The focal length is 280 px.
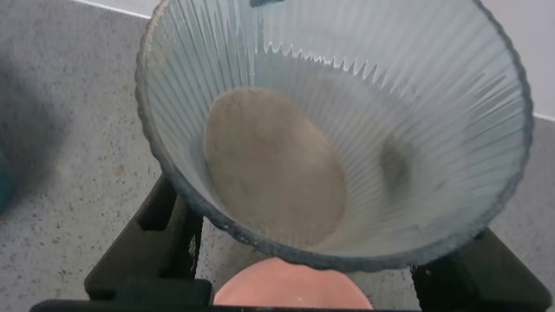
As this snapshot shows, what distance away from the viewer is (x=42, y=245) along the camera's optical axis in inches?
9.94

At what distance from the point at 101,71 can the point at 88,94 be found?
0.106 ft

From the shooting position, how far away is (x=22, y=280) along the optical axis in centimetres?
24.1

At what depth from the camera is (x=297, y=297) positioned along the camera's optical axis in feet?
0.85

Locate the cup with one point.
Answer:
(408, 130)

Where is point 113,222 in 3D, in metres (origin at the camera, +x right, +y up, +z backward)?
(-0.157, -0.061, -0.271)

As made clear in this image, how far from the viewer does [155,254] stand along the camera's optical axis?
0.07 m

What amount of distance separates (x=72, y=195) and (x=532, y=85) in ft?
1.90

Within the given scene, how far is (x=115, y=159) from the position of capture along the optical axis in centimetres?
29.2

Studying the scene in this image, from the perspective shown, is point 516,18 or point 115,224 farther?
point 516,18

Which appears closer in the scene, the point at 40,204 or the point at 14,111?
the point at 40,204

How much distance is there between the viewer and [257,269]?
22.2 cm

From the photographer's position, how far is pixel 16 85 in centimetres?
29.9

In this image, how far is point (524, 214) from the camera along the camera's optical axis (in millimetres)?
369

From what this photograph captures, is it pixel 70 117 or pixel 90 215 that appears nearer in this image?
pixel 90 215

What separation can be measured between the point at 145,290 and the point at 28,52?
1.265 ft

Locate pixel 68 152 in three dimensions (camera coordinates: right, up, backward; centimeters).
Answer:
(-21.2, 0.7, -28.5)

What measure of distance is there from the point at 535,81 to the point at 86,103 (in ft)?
1.85
